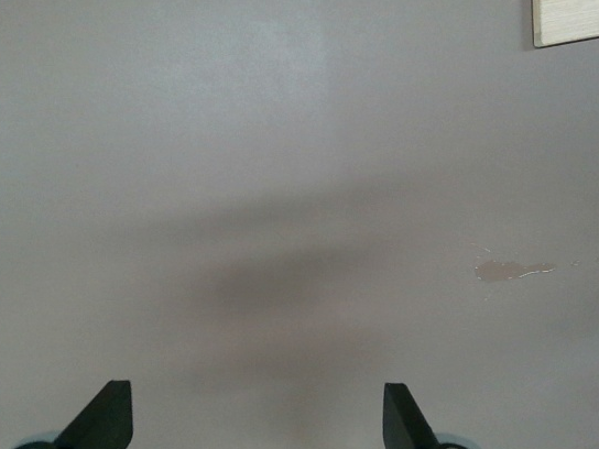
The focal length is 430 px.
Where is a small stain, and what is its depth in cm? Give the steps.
Position in the image: (492, 271)
Opposite edges: (475, 270), (550, 270)
Size in pixels = 550 − 475 = 75 px
True size ≈ 10.7 cm
Distance from the camera = focal length × true size / size in pixels = 430 × 10.7 / 75 = 61.3 cm
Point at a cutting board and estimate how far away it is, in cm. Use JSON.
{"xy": [575, 7], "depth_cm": 49.2}
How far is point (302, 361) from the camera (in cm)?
60.1
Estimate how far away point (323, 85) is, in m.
0.508
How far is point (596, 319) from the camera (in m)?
0.610
